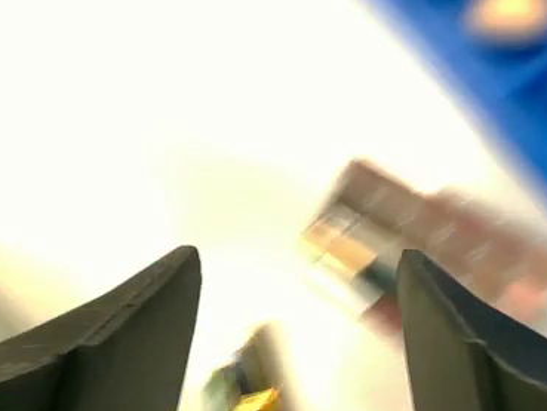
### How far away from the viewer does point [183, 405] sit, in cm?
about 36.1 cm

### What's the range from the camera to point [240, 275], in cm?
about 34.8 cm

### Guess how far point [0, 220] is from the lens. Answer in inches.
about 15.9 in

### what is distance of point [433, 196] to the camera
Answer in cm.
about 30.9 cm

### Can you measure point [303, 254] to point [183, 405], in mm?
about 120 mm

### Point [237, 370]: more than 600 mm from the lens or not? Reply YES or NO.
NO

